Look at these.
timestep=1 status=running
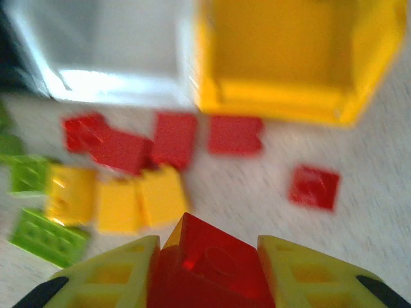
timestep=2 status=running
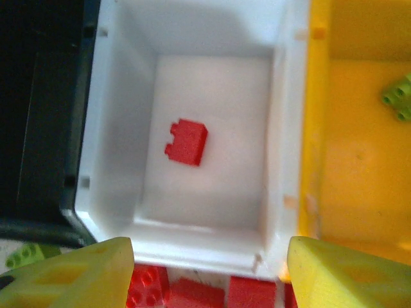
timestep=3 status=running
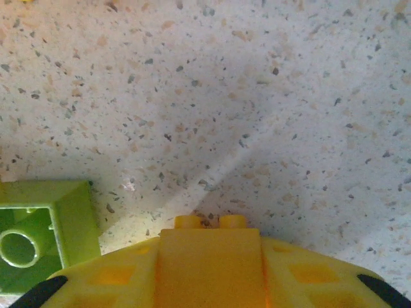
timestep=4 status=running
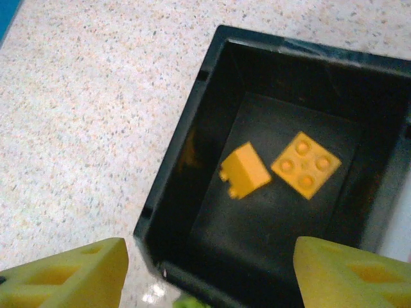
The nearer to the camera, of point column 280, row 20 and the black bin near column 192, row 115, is the black bin near column 192, row 115.
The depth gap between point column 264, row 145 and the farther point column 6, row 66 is 0.121 m.
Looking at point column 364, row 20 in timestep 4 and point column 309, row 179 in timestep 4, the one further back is point column 364, row 20 in timestep 4.
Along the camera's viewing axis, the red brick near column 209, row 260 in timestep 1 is 0.081 m out.
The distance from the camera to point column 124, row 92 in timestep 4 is 0.266 m.
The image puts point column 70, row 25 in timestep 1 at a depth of 0.201 m.
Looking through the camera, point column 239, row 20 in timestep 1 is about 0.226 m away.
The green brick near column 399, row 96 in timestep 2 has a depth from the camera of 0.177 m.
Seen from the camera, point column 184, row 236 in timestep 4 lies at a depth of 0.208 m.
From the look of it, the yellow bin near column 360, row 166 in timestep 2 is 0.194 m from the camera.
